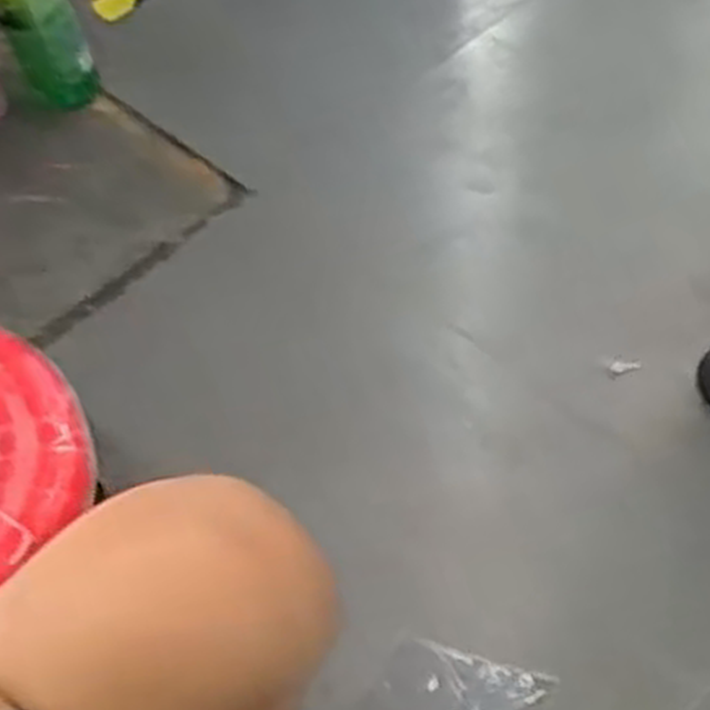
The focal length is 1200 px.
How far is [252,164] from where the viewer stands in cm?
134.8

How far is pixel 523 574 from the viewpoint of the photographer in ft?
3.343

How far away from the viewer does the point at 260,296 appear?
121.1 cm

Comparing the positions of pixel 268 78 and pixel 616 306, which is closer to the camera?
pixel 616 306

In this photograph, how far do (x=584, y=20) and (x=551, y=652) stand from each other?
72.5 centimetres

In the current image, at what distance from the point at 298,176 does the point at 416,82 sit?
204 millimetres

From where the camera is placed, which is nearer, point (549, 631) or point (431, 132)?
point (549, 631)

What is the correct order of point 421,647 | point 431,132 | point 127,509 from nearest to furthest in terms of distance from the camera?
point 127,509 → point 421,647 → point 431,132

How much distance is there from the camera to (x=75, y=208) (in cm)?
128.9

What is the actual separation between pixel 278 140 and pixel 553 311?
0.410 m

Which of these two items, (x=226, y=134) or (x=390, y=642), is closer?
(x=390, y=642)

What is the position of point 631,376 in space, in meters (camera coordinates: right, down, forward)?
(0.257, 0.019, 1.110)

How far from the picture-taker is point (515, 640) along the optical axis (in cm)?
97.4

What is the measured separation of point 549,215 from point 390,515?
1.319 ft

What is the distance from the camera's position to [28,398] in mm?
937

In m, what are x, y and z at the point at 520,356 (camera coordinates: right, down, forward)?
(0.159, 0.002, 1.151)

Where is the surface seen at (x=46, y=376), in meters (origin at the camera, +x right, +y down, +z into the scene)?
(-0.235, 0.018, 0.951)

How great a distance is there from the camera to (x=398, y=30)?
152.3cm

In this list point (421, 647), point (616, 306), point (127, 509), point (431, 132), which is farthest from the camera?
point (431, 132)

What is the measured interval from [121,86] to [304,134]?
215 mm

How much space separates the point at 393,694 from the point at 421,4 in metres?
0.885

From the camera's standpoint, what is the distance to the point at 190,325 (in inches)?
46.73

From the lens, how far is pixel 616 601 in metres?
0.996
